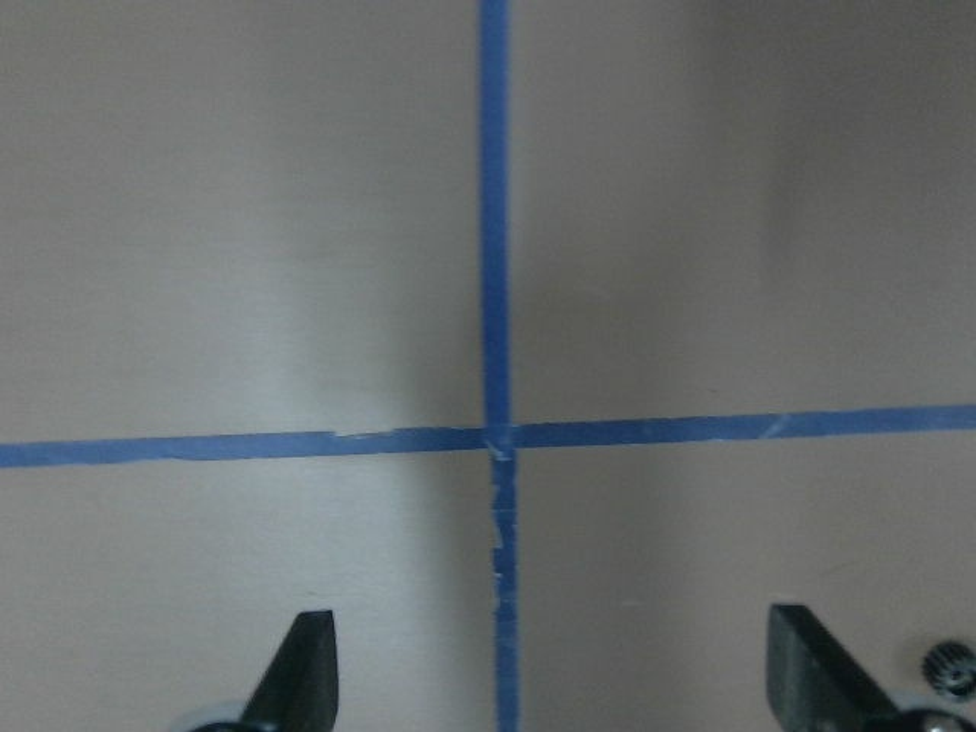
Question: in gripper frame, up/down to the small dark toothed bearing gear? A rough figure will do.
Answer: 0.08 m down

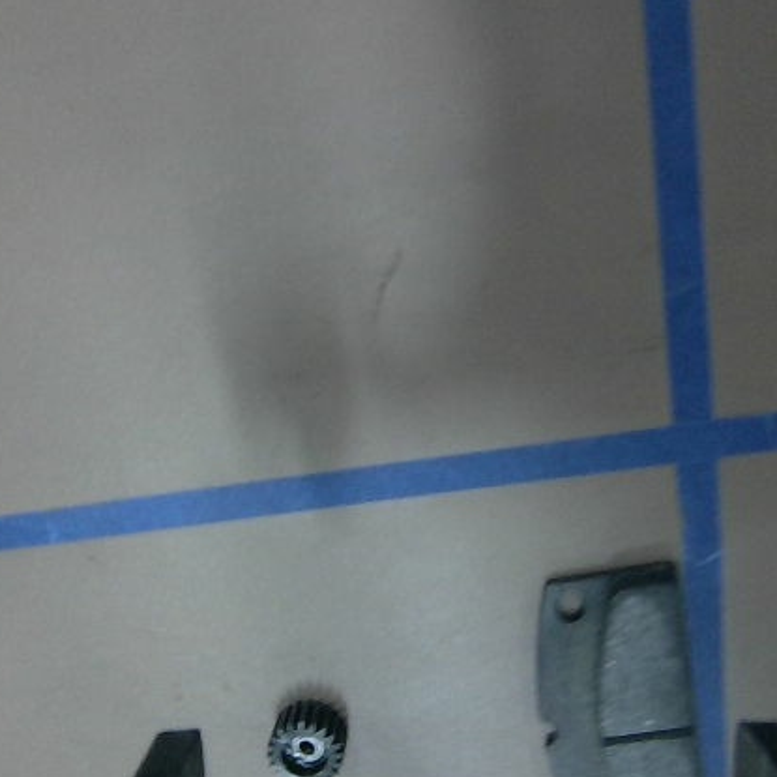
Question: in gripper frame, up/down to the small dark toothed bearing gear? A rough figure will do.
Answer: 0.04 m down

